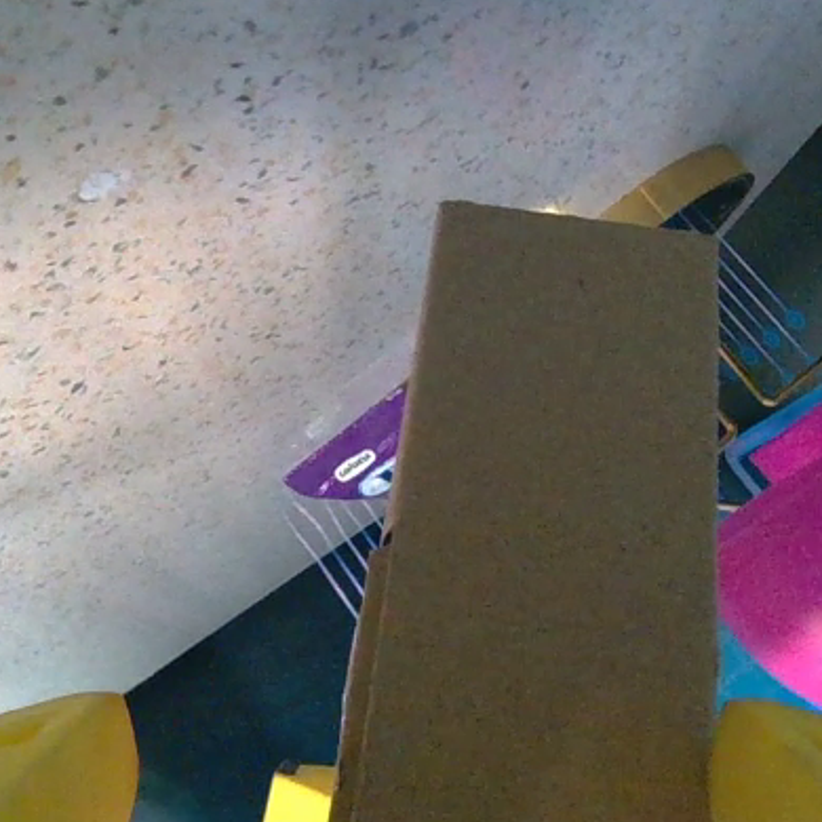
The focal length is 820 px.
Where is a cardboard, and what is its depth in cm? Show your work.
Pixel: (523, 789)
Edges: (373, 573), (712, 579)
Apparent span = √((712 − 373)² + (579 − 573)²) = 339 px
Real span ≈ 4.1 cm
Distance = focal length × real span ÷ apparent span = 820 × 4.1 ÷ 339 = 9.9 cm
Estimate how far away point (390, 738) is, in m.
0.092
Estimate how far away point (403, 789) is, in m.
0.091
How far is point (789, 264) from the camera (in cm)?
60.4
